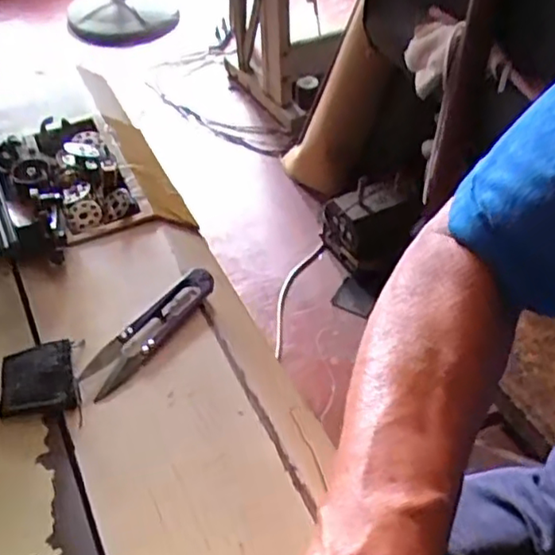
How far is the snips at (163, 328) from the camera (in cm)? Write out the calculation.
Edges: (80, 381), (206, 269)
Actual span ~ 9.7 cm
Span in pixels = sqrt((206 - 80)**2 + (381 - 269)**2) = 169 px
Focal length ~ 630 px
Depth = focal length * actual span / span in pixels = 630 * 9.7 / 169 = 36.2 cm
